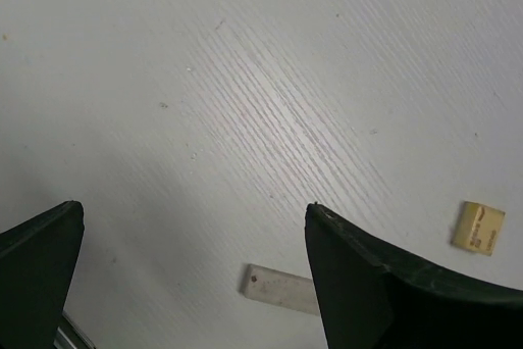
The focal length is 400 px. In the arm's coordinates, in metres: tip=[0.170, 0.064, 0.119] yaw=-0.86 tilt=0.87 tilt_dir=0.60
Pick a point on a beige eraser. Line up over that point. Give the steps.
Beige eraser: at (480, 223)
Where the gripper would land: (177, 189)
Gap right in the picture ≈ 0.204 m
Gap up in the picture ≈ -0.024 m
Picture right, in the arm's axes = (cos(yaw), sin(yaw)) = (cos(-0.86), sin(-0.86)) = (0.652, -0.758)
Picture up, in the arm's axes = (-sin(yaw), cos(yaw)) = (0.758, 0.652)
Move = gap right × picture right + gap up × picture up = 0.204 × (0.652, -0.758) + (-0.024) × (0.758, 0.652) = (0.115, -0.170) m
Goal = tip + move = (0.170, 0.064) + (0.115, -0.170) = (0.285, -0.106) m
Distance to move = √(0.115² + (-0.170)²) = 0.205 m
Lined up already (within 0.02 m)? 0.205 ≥ 0.02, so no
